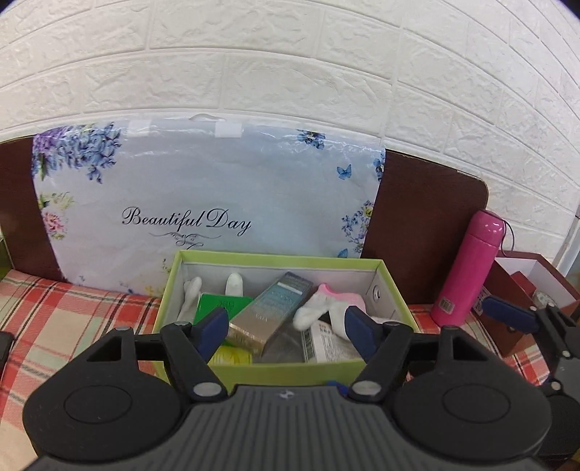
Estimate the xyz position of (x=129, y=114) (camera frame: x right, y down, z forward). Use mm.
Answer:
(-190, -159, 259)

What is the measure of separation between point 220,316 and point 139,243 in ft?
0.88

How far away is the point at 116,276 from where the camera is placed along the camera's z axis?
13.98 inches

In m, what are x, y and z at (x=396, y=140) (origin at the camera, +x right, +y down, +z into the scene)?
(0.143, -0.135, 0.310)

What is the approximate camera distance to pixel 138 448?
0.118 ft

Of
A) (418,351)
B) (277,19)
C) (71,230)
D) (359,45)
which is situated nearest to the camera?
(418,351)

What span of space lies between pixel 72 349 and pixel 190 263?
213mm

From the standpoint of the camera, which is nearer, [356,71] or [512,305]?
[512,305]

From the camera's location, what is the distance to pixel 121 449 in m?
0.03

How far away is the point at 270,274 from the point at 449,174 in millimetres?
287

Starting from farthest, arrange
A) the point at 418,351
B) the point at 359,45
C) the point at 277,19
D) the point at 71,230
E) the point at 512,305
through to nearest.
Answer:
the point at 71,230 → the point at 359,45 → the point at 277,19 → the point at 512,305 → the point at 418,351

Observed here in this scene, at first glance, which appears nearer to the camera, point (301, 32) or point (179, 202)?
point (301, 32)

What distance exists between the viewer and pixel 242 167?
0.956 ft

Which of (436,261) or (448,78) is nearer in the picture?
(448,78)

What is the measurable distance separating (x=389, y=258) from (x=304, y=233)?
13.8cm

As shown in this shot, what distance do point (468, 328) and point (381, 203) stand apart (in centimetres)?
28.5

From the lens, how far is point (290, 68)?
256 millimetres

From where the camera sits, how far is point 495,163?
1.085 feet

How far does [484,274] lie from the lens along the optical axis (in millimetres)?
332

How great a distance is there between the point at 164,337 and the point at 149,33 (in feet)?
1.07

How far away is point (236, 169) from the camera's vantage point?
0.956 feet

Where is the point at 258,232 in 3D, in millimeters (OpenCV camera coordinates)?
(-34, -16, 336)

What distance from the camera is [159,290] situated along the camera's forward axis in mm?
375
